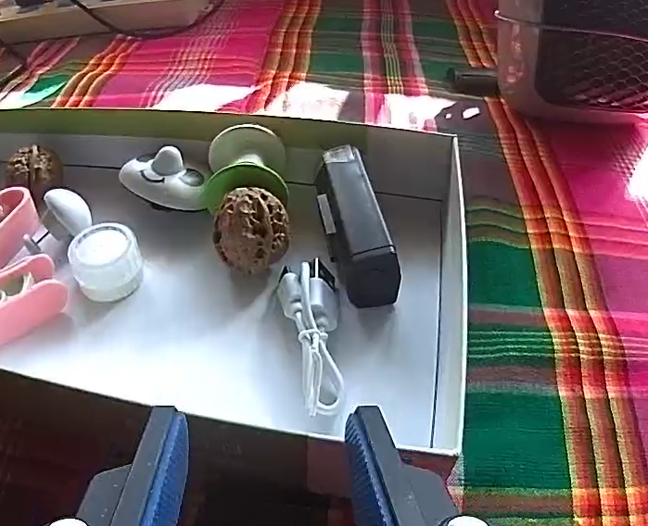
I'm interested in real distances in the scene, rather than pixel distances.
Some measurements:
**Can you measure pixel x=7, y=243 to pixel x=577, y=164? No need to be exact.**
~29 cm

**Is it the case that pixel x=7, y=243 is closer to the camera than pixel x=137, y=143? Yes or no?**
yes

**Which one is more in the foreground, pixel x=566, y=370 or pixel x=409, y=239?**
Closer: pixel x=566, y=370

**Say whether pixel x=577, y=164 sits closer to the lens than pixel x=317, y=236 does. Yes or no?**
no

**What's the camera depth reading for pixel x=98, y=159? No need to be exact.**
About 27 cm from the camera.

